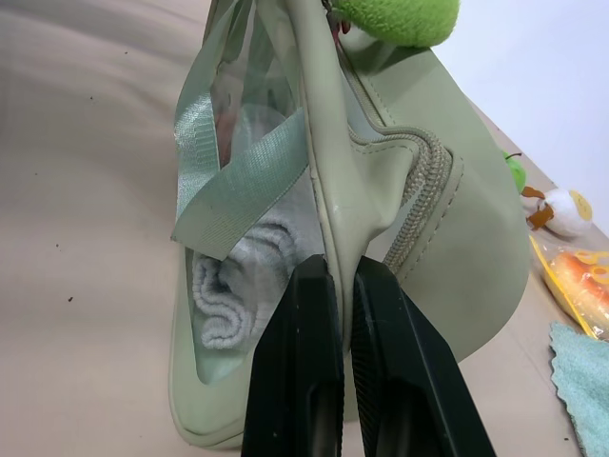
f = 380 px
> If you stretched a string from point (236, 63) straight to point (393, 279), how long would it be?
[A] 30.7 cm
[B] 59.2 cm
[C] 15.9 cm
C
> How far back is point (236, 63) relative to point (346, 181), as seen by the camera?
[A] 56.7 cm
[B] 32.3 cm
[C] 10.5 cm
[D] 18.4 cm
C
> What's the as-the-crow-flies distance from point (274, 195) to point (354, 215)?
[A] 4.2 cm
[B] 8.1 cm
A
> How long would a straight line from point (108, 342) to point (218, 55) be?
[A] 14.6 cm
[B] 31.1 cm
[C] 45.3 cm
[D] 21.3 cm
A
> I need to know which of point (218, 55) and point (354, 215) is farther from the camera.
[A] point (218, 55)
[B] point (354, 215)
A
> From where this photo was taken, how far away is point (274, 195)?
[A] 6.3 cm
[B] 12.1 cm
B
